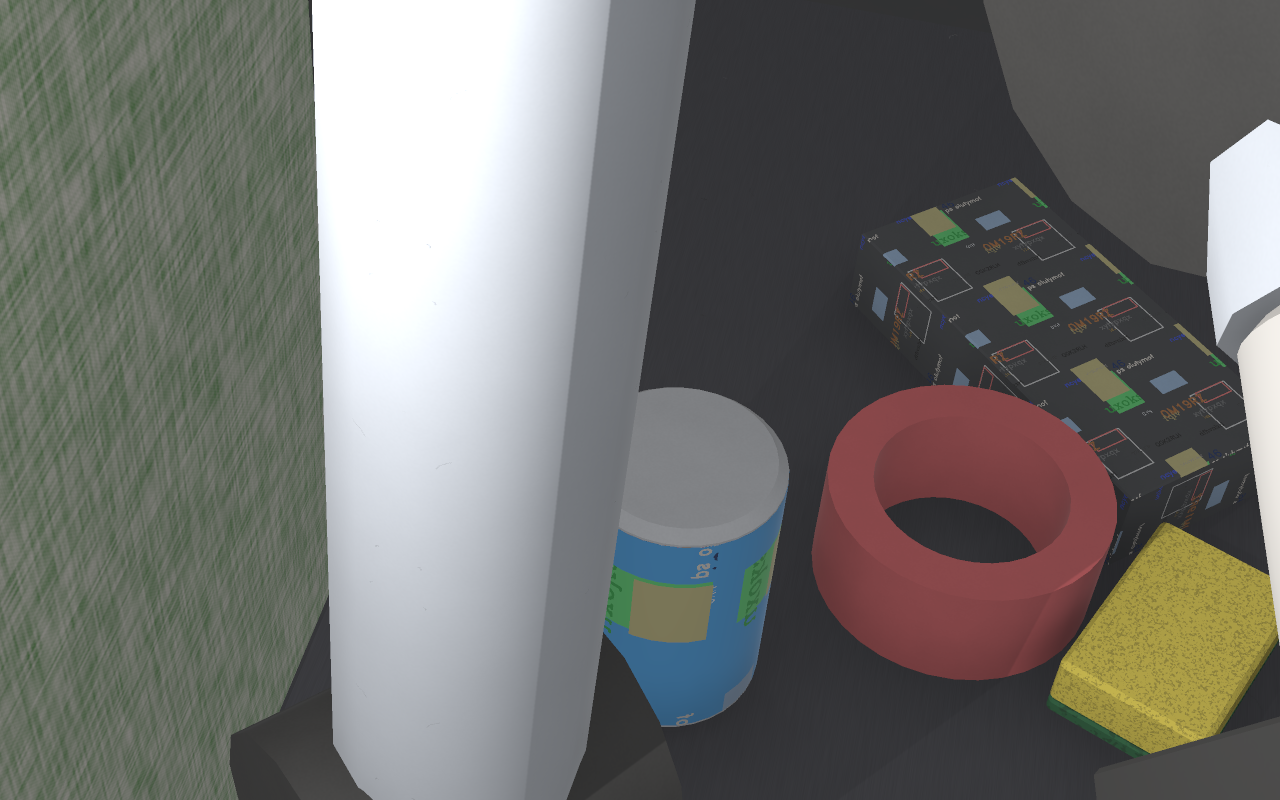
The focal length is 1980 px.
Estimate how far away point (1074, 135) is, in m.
0.360
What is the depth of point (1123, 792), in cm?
30.8
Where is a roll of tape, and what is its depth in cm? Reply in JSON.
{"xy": [942, 593], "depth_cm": 72.3}
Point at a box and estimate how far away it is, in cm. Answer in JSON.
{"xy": [1063, 349], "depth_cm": 83.0}
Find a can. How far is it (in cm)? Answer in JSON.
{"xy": [695, 550], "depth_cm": 65.5}
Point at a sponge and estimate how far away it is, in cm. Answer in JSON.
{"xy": [1169, 647], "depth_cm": 73.7}
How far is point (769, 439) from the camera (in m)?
0.685
